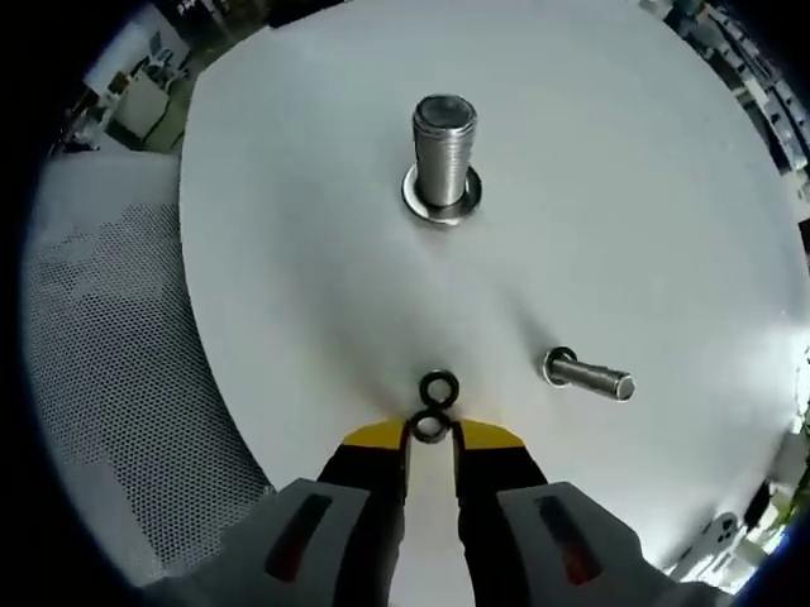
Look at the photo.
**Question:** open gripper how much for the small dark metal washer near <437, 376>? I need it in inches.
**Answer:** The width across the small dark metal washer near <437, 376> works out to 0.7 inches.

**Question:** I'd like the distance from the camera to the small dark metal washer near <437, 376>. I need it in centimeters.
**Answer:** From the viewpoint of this photo, the small dark metal washer near <437, 376> is 12.2 centimeters away.

